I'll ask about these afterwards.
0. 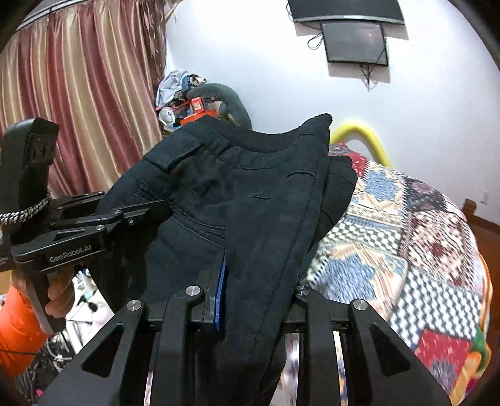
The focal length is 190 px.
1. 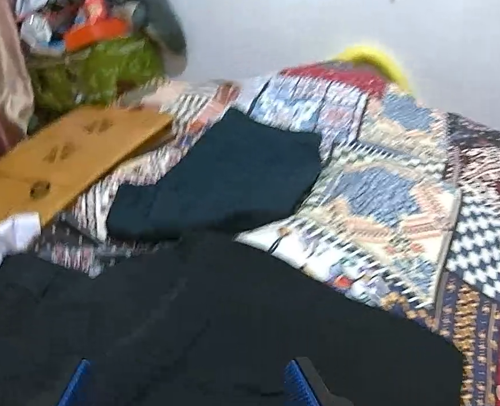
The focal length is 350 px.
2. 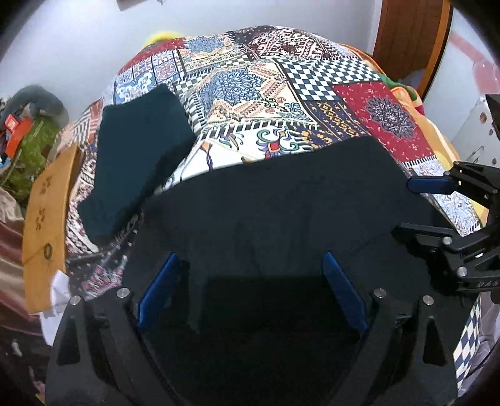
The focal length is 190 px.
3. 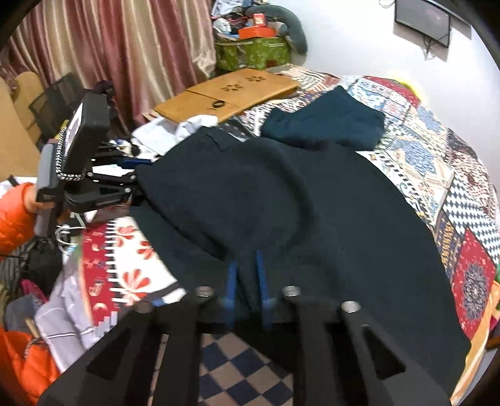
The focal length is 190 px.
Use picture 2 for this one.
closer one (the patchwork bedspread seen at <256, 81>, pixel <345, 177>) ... pixel <345, 177>
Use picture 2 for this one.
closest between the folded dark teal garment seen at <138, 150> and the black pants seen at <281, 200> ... the black pants
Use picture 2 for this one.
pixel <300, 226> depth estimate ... 119 mm
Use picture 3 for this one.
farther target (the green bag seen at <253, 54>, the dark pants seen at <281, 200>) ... the green bag
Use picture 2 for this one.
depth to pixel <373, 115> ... 269 mm
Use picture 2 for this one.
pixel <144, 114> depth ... 319 mm
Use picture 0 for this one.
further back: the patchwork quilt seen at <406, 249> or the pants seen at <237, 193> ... the patchwork quilt
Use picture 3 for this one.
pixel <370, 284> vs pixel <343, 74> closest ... pixel <370, 284>
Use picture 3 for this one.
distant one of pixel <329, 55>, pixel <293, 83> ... pixel <329, 55>
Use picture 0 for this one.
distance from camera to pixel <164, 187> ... 165 mm
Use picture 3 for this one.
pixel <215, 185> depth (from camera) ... 185 mm
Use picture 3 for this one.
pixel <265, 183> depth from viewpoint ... 178 mm
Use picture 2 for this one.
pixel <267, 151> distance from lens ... 190 mm
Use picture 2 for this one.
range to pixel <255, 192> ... 132 mm
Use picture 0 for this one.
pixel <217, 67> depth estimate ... 1294 mm
